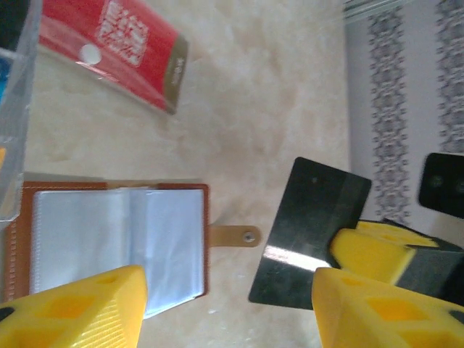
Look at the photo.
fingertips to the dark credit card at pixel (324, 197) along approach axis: 66 mm
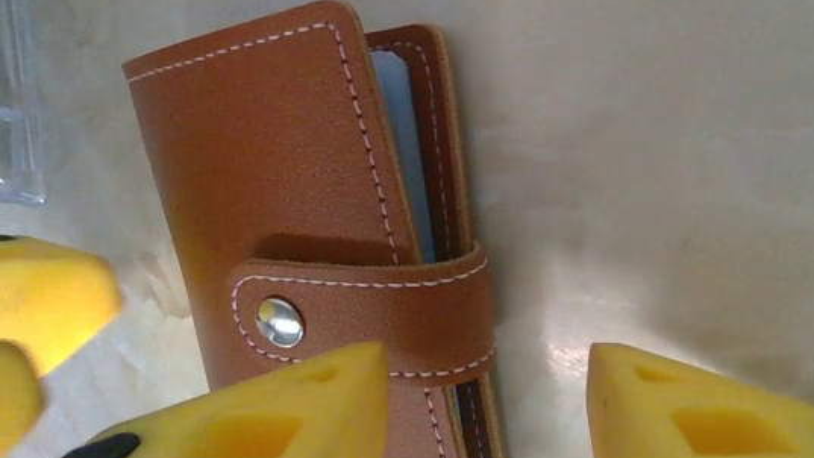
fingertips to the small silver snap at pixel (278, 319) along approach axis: 12 mm
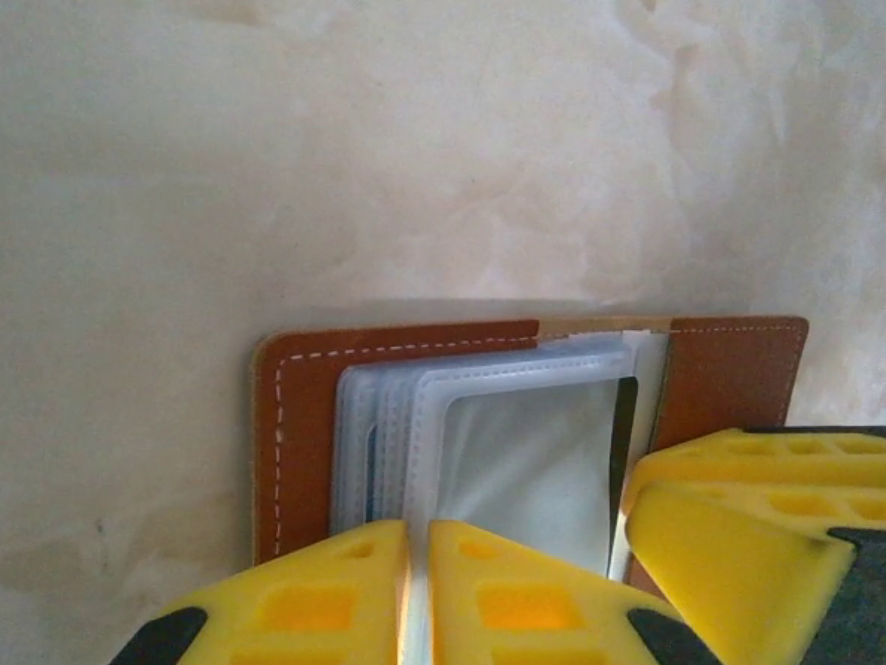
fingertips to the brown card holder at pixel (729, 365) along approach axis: 60 mm
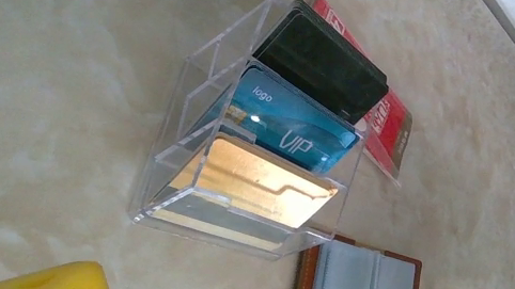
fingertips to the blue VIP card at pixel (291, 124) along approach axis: 138 mm
